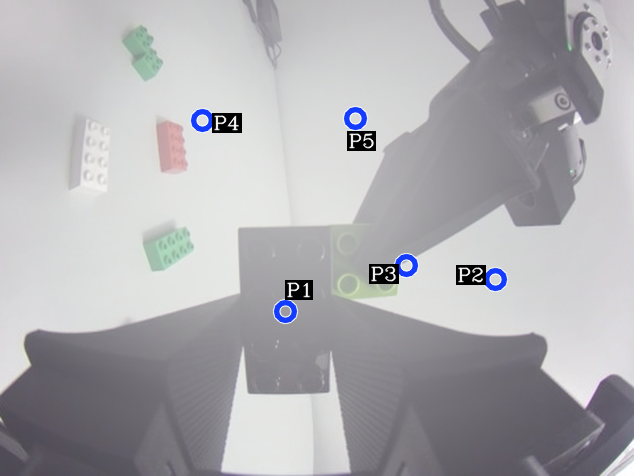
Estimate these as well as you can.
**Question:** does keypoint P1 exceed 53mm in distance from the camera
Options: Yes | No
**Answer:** Yes

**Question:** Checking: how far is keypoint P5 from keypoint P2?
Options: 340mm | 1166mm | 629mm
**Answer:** 629mm

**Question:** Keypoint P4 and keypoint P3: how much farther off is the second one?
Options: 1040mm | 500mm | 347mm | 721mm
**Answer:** 347mm

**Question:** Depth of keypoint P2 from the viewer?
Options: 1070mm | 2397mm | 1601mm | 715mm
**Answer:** 715mm

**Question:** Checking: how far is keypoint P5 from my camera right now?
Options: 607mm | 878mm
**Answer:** 878mm

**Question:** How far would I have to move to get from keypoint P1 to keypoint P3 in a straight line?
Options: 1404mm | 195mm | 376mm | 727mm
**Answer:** 727mm

